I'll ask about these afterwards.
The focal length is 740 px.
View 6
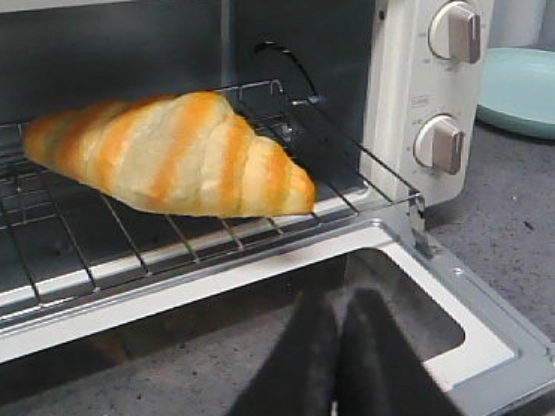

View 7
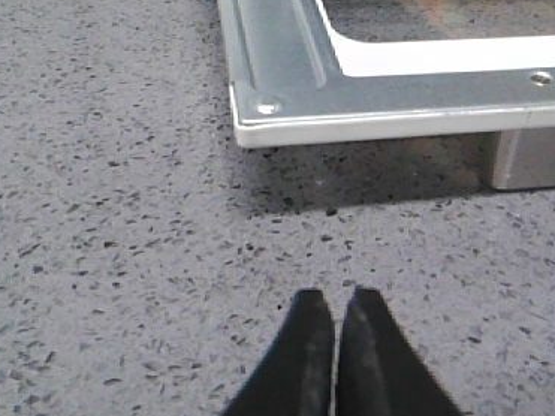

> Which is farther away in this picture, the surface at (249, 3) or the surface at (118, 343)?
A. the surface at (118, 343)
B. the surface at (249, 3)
B
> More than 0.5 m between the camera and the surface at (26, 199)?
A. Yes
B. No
B
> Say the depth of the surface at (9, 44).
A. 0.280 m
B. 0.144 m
A
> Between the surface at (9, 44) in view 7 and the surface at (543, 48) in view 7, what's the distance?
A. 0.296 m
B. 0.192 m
B
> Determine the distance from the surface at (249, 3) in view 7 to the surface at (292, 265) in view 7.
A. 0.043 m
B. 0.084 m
B
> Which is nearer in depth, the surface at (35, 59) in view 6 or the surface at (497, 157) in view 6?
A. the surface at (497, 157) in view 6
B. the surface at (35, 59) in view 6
B
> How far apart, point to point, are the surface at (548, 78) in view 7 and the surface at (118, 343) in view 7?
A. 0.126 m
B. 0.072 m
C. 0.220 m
A
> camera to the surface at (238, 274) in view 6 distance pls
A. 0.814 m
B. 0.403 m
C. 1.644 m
B
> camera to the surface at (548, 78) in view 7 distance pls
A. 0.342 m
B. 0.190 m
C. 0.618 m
B
